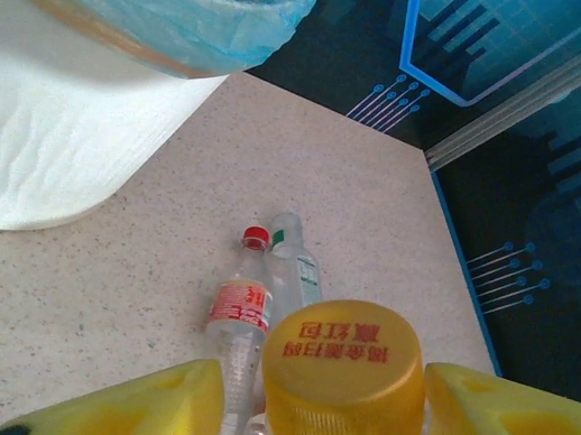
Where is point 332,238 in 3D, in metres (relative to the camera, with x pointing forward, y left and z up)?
(0.656, -0.064, -0.031)

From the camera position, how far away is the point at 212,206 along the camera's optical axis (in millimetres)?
539

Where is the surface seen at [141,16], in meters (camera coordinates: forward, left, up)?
(0.187, 0.062, 0.084)

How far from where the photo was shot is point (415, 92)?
80.4cm

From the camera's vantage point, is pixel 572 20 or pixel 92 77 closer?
pixel 92 77

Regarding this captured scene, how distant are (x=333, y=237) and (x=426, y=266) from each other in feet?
0.773

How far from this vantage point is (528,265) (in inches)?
31.78

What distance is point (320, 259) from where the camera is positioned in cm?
61.8

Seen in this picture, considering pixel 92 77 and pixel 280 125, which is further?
pixel 280 125

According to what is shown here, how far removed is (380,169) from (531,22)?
345mm

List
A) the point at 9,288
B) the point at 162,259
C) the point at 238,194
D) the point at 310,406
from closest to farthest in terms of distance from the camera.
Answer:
1. the point at 310,406
2. the point at 9,288
3. the point at 162,259
4. the point at 238,194

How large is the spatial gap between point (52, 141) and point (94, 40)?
0.105 meters

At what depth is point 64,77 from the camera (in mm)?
226

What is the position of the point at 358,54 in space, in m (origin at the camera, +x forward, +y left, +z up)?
(0.700, -0.110, 0.262)

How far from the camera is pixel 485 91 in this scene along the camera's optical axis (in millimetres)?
828

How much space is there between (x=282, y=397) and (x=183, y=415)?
18 mm

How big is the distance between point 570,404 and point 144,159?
13.95 inches

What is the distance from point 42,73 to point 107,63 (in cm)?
3.4

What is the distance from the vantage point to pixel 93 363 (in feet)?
1.256

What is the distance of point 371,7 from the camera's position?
62.3cm

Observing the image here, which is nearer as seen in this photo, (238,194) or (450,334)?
(238,194)

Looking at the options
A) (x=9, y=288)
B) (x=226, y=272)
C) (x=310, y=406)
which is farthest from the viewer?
(x=226, y=272)

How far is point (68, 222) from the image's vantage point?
42.1 centimetres
